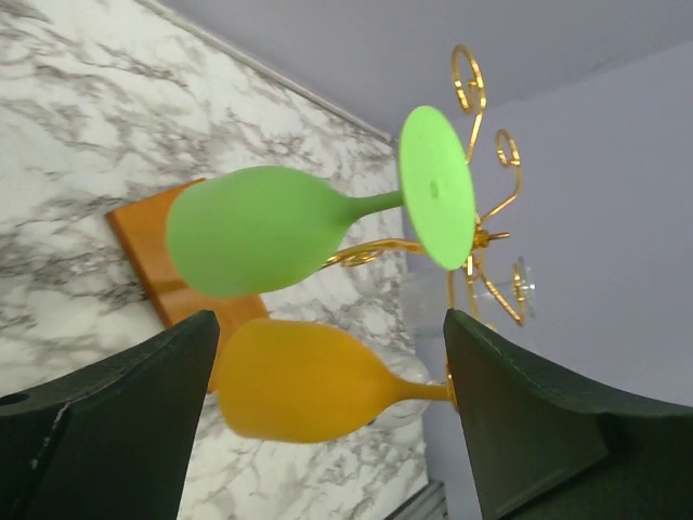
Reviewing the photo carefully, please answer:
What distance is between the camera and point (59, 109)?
0.388m

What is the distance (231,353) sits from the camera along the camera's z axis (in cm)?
27.7

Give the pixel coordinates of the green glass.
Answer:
(255, 243)

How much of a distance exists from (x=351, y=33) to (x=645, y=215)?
555mm

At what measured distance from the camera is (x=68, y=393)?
0.254 feet

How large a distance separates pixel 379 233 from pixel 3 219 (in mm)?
602

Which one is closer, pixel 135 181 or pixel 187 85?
pixel 135 181

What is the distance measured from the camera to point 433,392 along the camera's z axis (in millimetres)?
242

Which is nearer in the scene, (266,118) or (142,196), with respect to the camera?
(142,196)

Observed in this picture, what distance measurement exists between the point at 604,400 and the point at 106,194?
17.80 inches

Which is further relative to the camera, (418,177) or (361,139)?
(361,139)

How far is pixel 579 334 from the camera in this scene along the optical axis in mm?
749

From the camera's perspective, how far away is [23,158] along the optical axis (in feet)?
1.179

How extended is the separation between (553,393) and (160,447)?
91 mm

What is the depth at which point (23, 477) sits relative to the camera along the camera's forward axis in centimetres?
6.1

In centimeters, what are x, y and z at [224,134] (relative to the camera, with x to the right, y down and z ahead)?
(-16.3, -16.9, 54.8)

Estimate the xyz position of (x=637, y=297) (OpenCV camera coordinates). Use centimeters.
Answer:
(47.8, 5.3, 69.9)

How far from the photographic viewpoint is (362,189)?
2.652 feet
